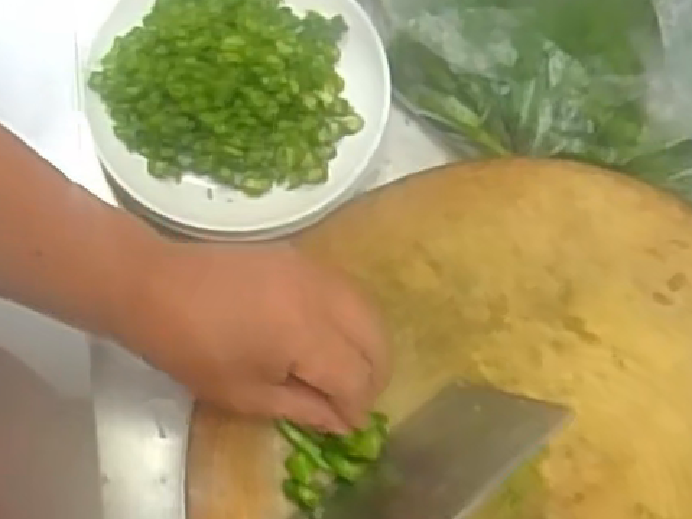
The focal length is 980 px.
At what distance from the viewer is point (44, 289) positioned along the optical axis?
17.55 inches

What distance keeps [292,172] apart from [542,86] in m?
0.159

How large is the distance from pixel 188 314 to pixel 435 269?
0.546ft

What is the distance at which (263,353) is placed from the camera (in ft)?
1.494

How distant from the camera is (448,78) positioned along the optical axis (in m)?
0.637

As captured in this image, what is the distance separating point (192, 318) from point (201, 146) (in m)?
0.190

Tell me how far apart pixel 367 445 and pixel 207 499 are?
0.087m

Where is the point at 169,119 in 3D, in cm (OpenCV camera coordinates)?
(-11.2, -8.9, 61.3)

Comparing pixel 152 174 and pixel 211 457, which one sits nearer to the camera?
pixel 211 457

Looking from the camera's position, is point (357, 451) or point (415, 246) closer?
point (357, 451)

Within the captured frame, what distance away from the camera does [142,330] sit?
1.513ft

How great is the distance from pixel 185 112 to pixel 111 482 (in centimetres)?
23.3

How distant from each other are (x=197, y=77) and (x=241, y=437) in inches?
8.88

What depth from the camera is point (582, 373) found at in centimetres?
56.3

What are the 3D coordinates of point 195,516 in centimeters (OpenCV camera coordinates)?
(-7.9, 13.2, 51.6)

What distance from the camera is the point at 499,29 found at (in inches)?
24.14

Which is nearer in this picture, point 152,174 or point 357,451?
point 357,451

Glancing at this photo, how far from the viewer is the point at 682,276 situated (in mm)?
582

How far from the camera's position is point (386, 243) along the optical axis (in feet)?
1.861

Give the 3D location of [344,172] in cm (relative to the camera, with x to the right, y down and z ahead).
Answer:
(-0.3, -5.5, 63.1)

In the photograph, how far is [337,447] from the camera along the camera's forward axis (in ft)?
1.703
